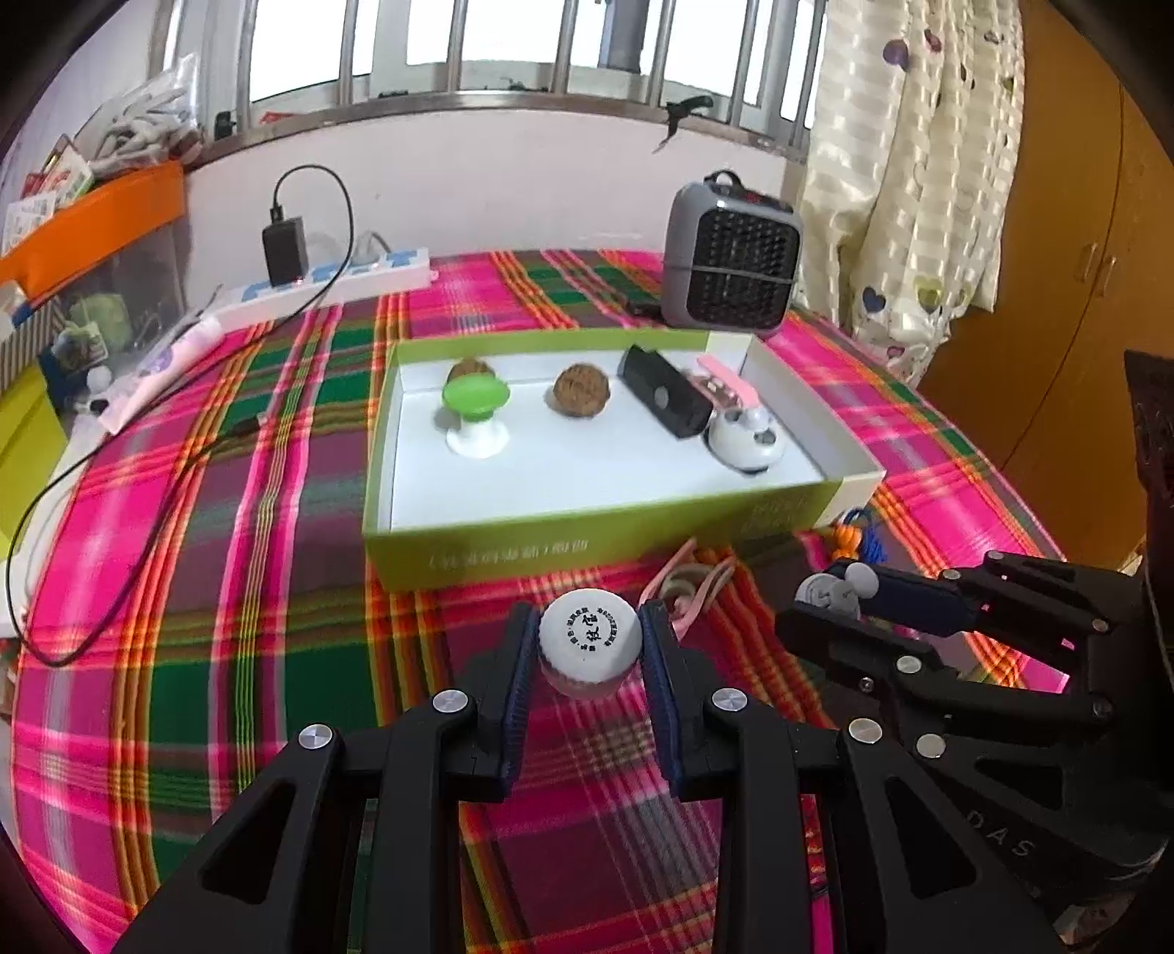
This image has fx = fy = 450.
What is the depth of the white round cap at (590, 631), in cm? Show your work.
True size ≈ 2.8 cm
Edges: (590, 588), (590, 696)
Size in pixels = 696 - 588 = 108 px
Depth = focal length × true size / size in pixels = 450 × 2.8 / 108 = 11.7 cm
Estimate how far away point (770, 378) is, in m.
0.277
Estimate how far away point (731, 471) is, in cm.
23.4
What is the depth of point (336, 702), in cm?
13.0
